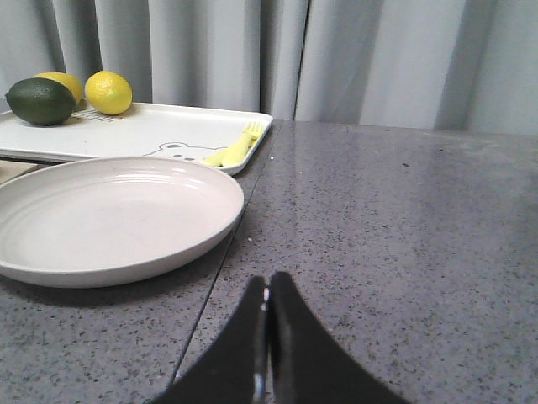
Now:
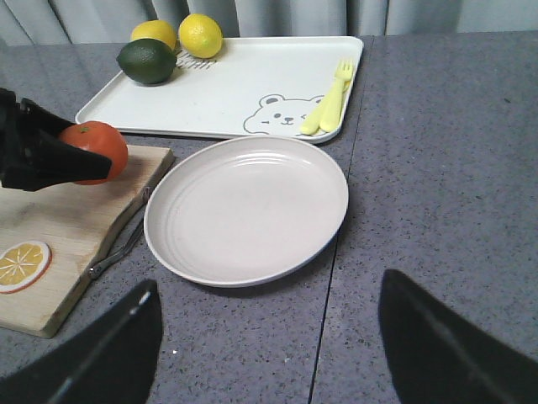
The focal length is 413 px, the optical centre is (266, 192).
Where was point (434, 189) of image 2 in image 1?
[338, 218]
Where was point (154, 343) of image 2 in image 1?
on the gripper
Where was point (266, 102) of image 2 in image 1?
[168, 146]
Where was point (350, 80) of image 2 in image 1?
[257, 138]
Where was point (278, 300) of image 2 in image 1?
[134, 310]
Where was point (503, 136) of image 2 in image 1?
[404, 186]
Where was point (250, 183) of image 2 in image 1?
[129, 202]
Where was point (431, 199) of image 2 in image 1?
[335, 226]
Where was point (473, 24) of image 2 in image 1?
[371, 121]
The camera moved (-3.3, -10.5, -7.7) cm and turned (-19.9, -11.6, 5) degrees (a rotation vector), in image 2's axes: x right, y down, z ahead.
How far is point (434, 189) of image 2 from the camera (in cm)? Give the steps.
Same point in image 1: (338, 218)
Lens distortion: small
With the camera's turn undone = (338, 218) rotated by (19.9, 11.6, -5) degrees = (430, 57)
Disparity in y = 57 − 189 = -132 px
Pixels from centre = 57 − 192 = -135 px
Depth = (focal length × move down − pixels from centre × move ahead) ÷ disparity = (413 × (-10.5) − (-135) × (-7.7)) ÷ (-132) = (-4336.5 − 1039.5) ÷ (-132) = -5376 ÷ (-132) = 40.7 cm
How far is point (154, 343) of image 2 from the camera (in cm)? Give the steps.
Same point in image 1: it moves with the camera, so can't triangulate
Depth by eye ≈ 10.4 cm
